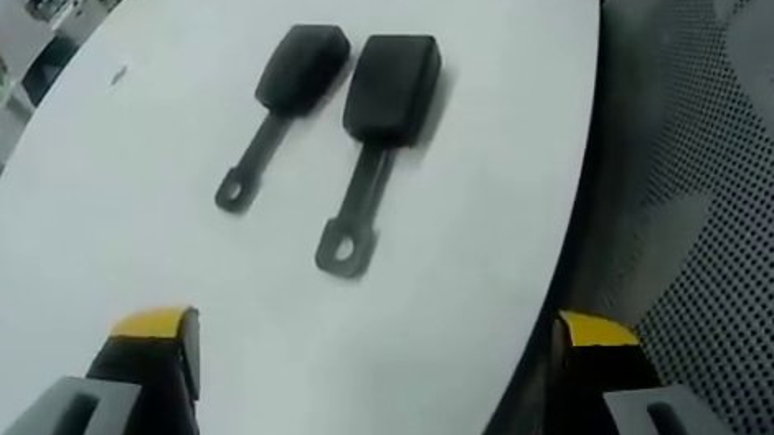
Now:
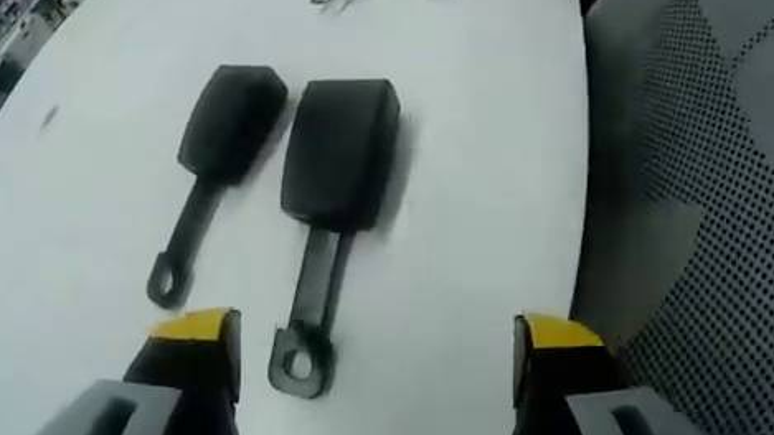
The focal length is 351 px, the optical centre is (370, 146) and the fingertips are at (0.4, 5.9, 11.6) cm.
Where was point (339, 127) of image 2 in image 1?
[392, 69]
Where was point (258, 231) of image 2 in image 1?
[317, 153]
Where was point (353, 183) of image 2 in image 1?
[402, 107]
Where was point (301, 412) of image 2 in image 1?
[338, 289]
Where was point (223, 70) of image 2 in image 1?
[297, 28]
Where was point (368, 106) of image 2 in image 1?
[417, 55]
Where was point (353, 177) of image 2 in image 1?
[403, 104]
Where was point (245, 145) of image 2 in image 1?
[313, 85]
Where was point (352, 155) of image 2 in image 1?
[402, 90]
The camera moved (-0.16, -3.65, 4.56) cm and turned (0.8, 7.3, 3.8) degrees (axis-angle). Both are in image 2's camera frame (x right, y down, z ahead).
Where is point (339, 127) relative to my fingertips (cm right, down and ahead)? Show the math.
Match in image 1: (392, 69)
Lens distortion: small
Corrected for the turn = (392, 69) rotated by (-0.8, -7.3, -3.8) degrees = (342, 74)
Parallax in y = 74 − 127 = -53 px
Pixels from centre = 74 − 146 = -72 px
Depth = (focal length × move down − pixels from centre × move ahead) ÷ parallax = (351 × (-3.65) − (-72) × 4.56) ÷ (-53) = (-1281.15 − (-328.32)) ÷ (-53) = -952.83 ÷ (-53) = 18.0 cm
Right of the camera = (x − centre x) × depth ÷ focal length = (339 − 370) × 18.0 ÷ 351 = -1.6 cm
Down from the camera = (y − centre y) × depth ÷ focal length = (127 − 146) × 18.0 ÷ 351 = -1.0 cm
From the fingertips = (right, down, depth) − fingertips = (-1.6, -1.0, 18.0) − (0.4, 5.9, 11.6) = (-2.0, -6.9, 6.4) cm
Between the fingers? no
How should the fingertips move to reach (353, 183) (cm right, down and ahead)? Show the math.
Match in image 1: (402, 107)
Lens distortion: small
Corrected for the turn = (402, 107) rotated by (-0.8, -7.3, -3.8) degrees = (355, 112)
Parallax in y = 112 − 183 = -71 px
Pixels from centre = 112 − 146 = -34 px
Depth = (focal length × move down − pixels from centre × move ahead) ÷ parallax = (351 × (-3.65) − (-34) × 4.56) ÷ (-71) = (-1281.15 − (-155.04)) ÷ (-71) = -1126.11 ÷ (-71) = 15.9 cm
Right of the camera = (x − centre x) × depth ÷ focal length = (353 − 370) × 15.9 ÷ 351 = -0.8 cm
Down from the camera = (y − centre y) × depth ÷ focal length = (183 − 146) × 15.9 ÷ 351 = 1.7 cm
From the fingertips = (right, down, depth) − fingertips = (-0.8, 1.7, 15.9) − (0.4, 5.9, 11.6) = (-1.2, -4.2, 4.3) cm
Between the fingers? no
